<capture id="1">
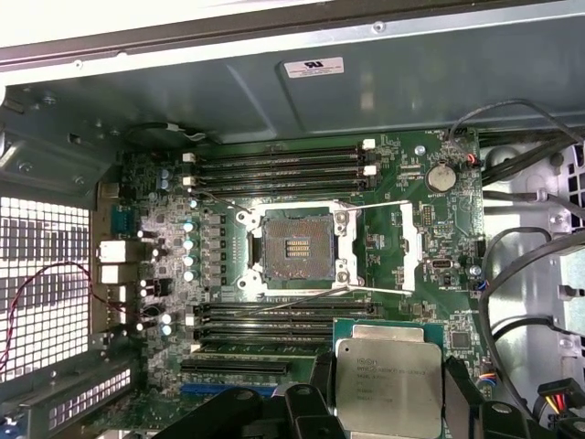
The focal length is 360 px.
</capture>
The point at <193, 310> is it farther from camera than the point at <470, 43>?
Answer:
Yes.
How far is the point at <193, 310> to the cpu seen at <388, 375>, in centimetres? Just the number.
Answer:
18.2
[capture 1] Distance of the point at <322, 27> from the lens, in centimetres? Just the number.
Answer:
14.5
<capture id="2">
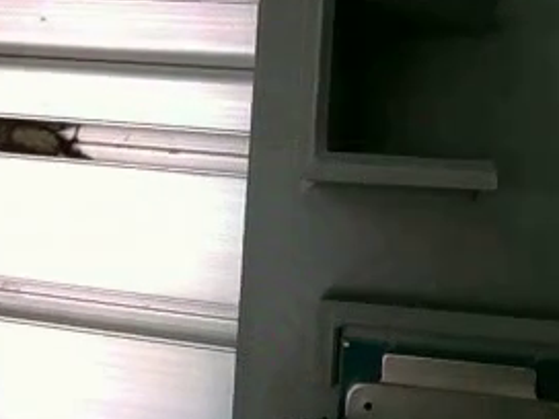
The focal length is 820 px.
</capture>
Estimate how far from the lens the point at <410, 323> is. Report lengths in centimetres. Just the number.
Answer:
17.0
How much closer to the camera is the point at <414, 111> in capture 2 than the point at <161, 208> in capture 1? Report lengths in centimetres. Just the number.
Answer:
14.8
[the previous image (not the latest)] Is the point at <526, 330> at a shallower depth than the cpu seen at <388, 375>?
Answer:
No.
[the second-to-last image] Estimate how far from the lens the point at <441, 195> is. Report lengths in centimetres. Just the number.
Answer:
26.9
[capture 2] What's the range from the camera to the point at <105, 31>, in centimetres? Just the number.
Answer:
18.2
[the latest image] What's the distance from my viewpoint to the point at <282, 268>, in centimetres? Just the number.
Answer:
17.1
